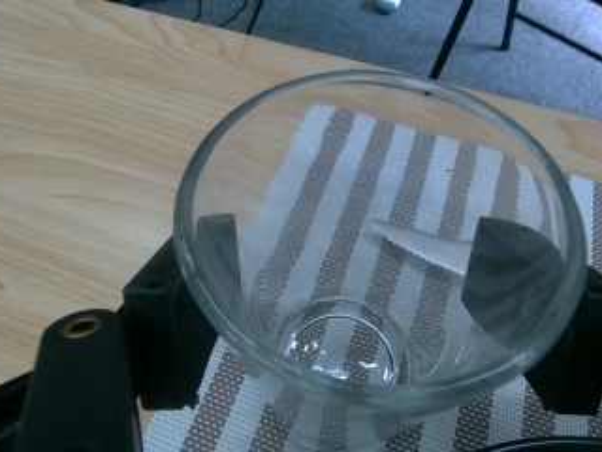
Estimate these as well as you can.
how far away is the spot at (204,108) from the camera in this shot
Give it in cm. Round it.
About 23 centimetres.
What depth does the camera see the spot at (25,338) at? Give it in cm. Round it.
About 17 centimetres.
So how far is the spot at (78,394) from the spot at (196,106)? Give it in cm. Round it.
About 20 centimetres.
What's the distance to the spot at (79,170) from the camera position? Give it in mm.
About 208 millimetres.
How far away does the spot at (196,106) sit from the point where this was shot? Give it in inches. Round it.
About 9 inches.
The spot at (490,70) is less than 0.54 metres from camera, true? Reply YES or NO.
NO.
